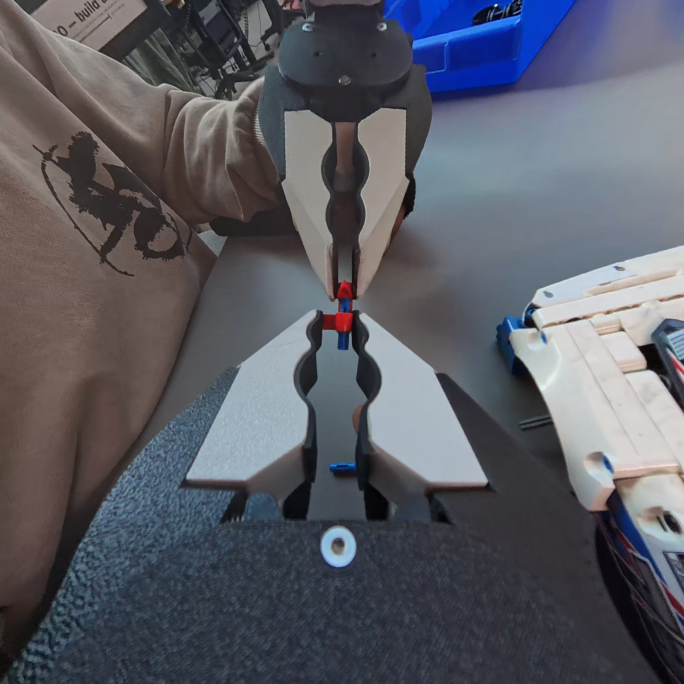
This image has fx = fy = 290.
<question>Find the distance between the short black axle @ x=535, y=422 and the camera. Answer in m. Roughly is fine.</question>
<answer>0.13 metres</answer>
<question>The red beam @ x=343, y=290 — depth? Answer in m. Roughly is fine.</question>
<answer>0.14 metres</answer>
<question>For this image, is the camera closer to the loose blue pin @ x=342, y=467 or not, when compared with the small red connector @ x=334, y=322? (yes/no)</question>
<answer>no</answer>
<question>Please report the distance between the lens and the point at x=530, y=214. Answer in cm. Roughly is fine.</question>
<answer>20 centimetres</answer>
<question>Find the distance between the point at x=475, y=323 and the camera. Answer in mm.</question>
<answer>182 millimetres</answer>
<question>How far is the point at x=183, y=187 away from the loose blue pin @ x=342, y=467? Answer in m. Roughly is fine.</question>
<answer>0.34 metres</answer>
